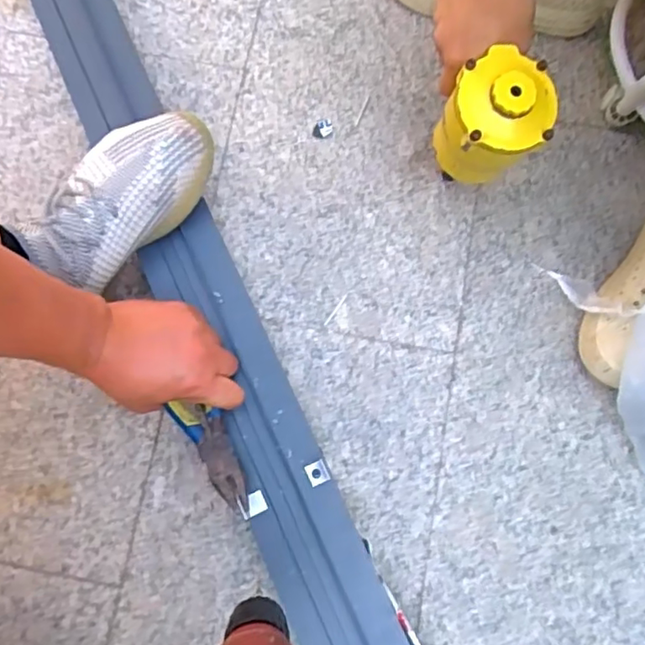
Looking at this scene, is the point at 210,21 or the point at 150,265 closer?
the point at 150,265

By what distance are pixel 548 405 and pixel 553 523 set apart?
12.2 cm

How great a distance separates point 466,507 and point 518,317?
0.706 ft

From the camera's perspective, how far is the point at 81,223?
21.49 inches

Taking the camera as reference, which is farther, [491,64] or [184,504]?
[184,504]

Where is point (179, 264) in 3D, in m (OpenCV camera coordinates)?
(-0.146, -0.060, 0.617)

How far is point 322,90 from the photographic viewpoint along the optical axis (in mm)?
733

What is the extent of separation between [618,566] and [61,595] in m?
0.564

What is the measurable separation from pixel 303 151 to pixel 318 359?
0.820ft

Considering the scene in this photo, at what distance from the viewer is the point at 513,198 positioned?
70.6 centimetres

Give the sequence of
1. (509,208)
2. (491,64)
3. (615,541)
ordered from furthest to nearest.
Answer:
(509,208) → (615,541) → (491,64)

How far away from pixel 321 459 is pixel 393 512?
11.6cm

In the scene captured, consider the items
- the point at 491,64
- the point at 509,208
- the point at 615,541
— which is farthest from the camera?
the point at 509,208

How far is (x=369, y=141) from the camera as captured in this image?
2.349 feet

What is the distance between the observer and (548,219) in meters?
0.703

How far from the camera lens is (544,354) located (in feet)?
2.183

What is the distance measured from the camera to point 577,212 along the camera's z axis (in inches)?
27.88

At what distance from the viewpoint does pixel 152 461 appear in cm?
63.3

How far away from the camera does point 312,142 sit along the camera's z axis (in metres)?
0.718

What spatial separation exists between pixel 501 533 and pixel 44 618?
468 mm

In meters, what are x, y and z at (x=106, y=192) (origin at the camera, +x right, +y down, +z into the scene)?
(-0.198, -0.119, 0.554)

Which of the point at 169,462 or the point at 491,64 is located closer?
the point at 491,64

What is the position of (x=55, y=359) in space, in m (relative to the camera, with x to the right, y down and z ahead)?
(-0.208, 0.028, 0.470)
